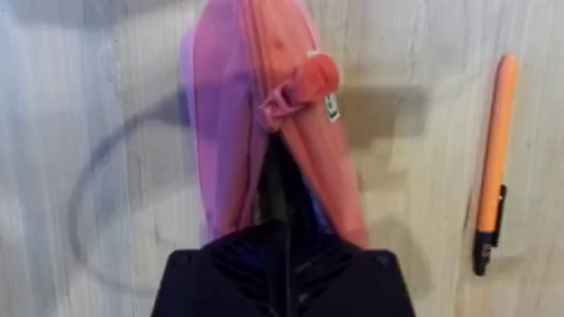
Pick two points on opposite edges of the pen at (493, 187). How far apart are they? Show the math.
Real span ≈ 14.4 cm
Endpoints: (482, 274), (511, 55)
Span in the image = √((511 − 482)² + (274 − 55)²) = 221 px
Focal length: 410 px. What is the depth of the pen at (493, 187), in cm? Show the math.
Distance from the camera = focal length × real span ÷ span in the image = 410 × 14.4 ÷ 221 = 26.7 cm
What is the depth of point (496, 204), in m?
0.272
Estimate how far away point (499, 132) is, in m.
0.261
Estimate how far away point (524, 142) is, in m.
0.270
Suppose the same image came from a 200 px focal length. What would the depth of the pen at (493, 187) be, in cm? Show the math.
Distance from the camera = focal length × real span ÷ span in the image = 200 × 14.4 ÷ 221 = 13.0 cm
